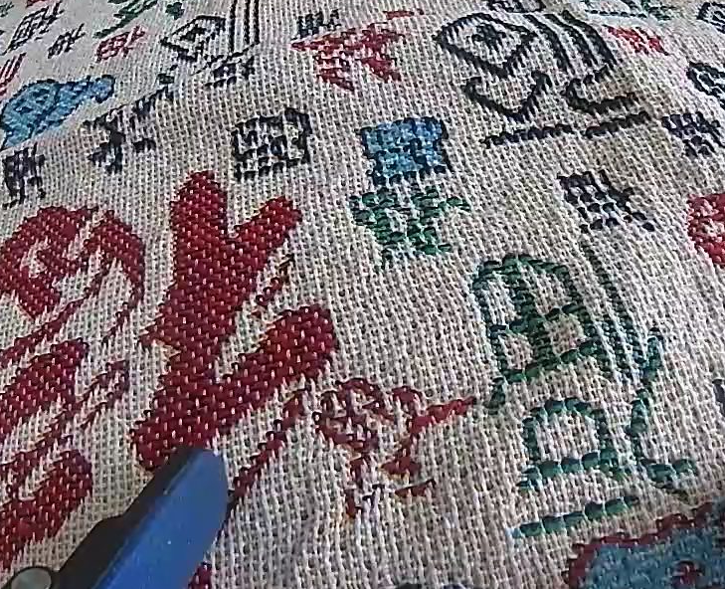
Which sits in front relative to the camera, the spot at pixel column 705, row 528 or the spot at pixel column 713, row 222?
the spot at pixel column 705, row 528

Looking at this photo, what's the depth of the spot at pixel column 28, row 237?
6.9 inches

I'm checking: the spot at pixel column 582, row 338 further than 6.7 inches from the camera?
no

